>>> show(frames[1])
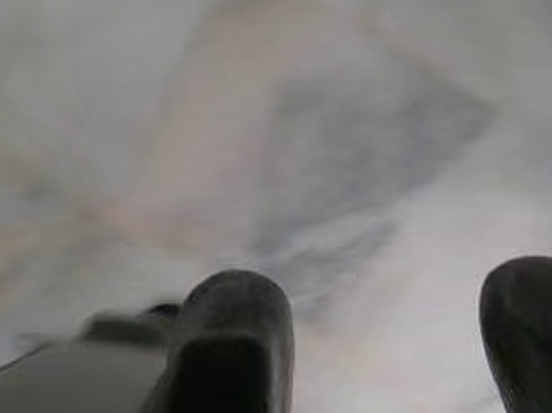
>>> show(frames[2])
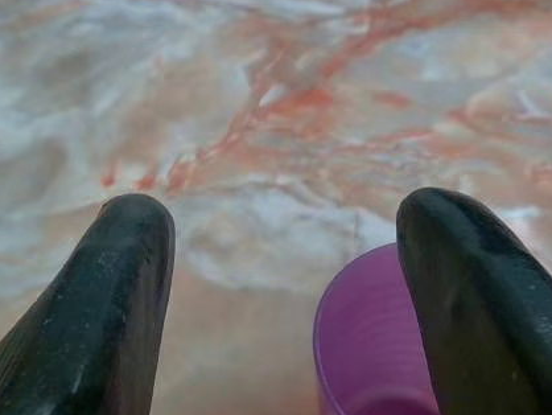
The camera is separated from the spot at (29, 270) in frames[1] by 62.0 centimeters.
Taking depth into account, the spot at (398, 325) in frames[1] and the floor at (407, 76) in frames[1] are 21.3 centimeters apart.
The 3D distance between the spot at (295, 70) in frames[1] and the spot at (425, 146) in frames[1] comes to 12.7 centimeters.
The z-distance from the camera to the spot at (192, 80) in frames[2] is 38.8 centimeters.
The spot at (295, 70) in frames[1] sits 62.8 centimeters from the camera.
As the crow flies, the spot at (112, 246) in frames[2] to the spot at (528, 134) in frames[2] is 32.3 centimeters.
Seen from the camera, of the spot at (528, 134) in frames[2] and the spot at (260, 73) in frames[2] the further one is the spot at (260, 73) in frames[2].
